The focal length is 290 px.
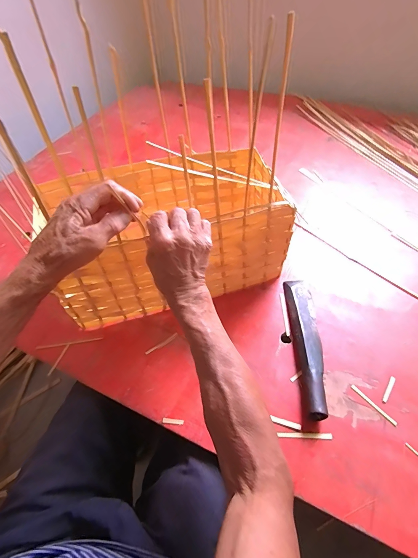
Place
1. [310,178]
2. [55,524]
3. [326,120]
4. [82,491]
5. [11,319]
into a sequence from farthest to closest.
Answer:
[326,120], [310,178], [82,491], [55,524], [11,319]

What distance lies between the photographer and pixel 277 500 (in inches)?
10.49

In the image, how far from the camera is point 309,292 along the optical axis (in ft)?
1.943

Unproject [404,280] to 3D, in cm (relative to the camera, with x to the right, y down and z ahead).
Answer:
(40.7, 0.4, 59.5)

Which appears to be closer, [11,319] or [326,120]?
[11,319]

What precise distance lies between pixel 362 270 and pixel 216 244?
13.44 inches

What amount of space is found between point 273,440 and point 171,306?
0.642 ft

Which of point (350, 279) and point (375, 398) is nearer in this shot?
point (375, 398)

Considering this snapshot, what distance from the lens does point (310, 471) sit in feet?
1.321

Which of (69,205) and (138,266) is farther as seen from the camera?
(138,266)

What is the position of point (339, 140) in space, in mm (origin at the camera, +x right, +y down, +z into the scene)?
(415, -441, 938)

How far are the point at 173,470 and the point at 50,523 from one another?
0.548ft

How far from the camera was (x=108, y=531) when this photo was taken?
0.377 m

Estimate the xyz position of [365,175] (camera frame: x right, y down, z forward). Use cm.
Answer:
(43.7, -28.8, 81.5)

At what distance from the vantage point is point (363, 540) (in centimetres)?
75.1

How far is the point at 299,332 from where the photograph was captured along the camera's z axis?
52.2cm

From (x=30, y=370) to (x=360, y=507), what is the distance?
3.593 feet

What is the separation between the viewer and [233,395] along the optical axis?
1.068ft

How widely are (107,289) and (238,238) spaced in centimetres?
23.7

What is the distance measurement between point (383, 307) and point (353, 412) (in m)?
0.223

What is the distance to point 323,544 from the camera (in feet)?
2.651

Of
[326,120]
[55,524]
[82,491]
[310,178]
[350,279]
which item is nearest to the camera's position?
[55,524]

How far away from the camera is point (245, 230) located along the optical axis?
0.491 meters
